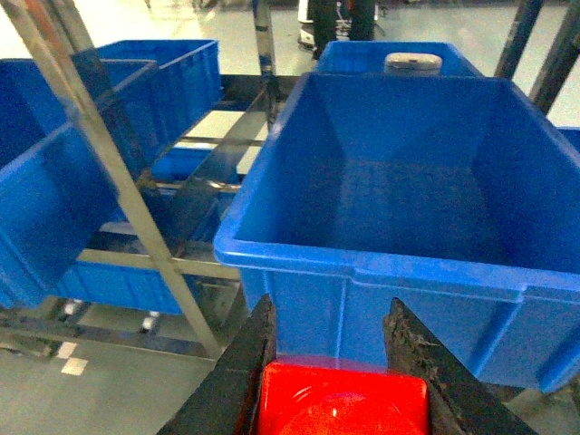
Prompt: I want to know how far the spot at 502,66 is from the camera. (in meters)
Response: 0.879 meters

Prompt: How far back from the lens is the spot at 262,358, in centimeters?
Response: 7.2 centimeters

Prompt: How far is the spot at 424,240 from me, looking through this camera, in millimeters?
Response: 557 millimeters

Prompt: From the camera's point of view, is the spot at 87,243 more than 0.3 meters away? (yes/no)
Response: Yes

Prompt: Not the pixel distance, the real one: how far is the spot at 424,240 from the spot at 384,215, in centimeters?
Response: 8.1 centimeters

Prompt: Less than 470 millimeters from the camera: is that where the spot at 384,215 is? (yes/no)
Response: No

